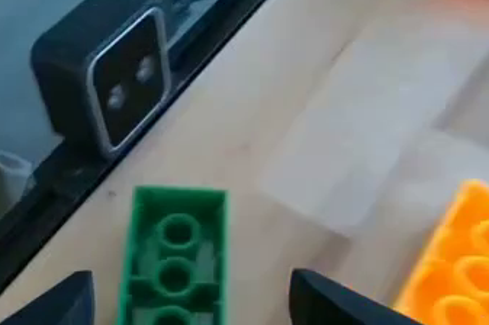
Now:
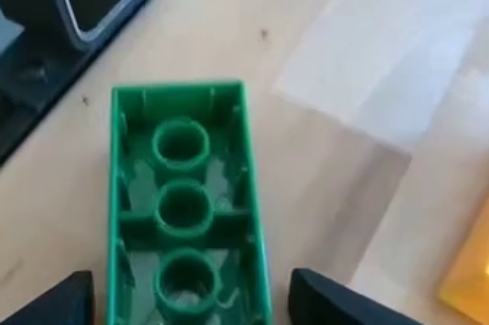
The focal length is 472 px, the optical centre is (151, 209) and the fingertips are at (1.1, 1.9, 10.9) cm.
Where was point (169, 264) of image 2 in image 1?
[160, 315]
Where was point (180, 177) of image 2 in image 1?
[176, 255]
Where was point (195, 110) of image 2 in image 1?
[191, 208]
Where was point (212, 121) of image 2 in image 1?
[202, 217]
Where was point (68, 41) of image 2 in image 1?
[100, 152]
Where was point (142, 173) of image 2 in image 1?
[150, 248]
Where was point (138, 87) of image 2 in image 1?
[152, 187]
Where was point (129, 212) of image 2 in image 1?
[137, 276]
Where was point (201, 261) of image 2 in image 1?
[182, 314]
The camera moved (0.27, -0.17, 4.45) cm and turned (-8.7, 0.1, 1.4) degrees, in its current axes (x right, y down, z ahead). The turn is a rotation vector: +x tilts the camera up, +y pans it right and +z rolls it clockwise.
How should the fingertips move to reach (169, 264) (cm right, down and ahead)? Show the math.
Match in image 1: (160, 315)
Lens distortion: small
Without the rotation = (160, 315) rotated by (8.7, -0.1, -1.4) degrees = (161, 241)
Shift in y = 241 − 264 = -23 px
Pixels from centre = 241 − 209 = 32 px
Depth = (focal length × move down − pixels from centre × move ahead) / shift = (472 × (-0.17) − 32 × 4.45) / (-23) = (-80.24 − 142.4) / (-23) = -222.64 / (-23) = 9.7 cm
Right of the camera = (x − centre x) × depth / focal length = (169 − 151) × 9.7 / 472 = 0.4 cm
Down from the camera = (y − centre y) × depth / focal length = (264 − 209) × 9.7 / 472 = 1.1 cm
Offset = (right, down, depth) − fingertips = (0.4, 1.1, 9.7) − (1.1, 1.9, 10.9) = (-0.7, -0.8, -1.2) cm
Between the fingers? maybe
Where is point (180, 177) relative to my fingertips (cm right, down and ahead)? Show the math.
Match in image 1: (176, 255)
Lens distortion: small
Without the rotation = (176, 255) rotated by (8.7, -0.1, -1.4) degrees = (175, 183)
Shift in y = 183 − 177 = 6 px, too small to triangulate
Estimated depth ≈ 10.6 cm
Right of the camera = (x − centre x) × depth / focal length = (180 − 151) × 10.6 / 472 = 0.7 cm
Down from the camera = (y − centre y) × depth / focal length = (177 − 209) × 10.6 / 472 = -0.7 cm
Offset = (right, down, depth) − fingertips = (0.7, -0.7, 10.6) − (1.1, 1.9, 10.9) = (-0.4, -2.6, -0.3) cm
Between the fingers? no
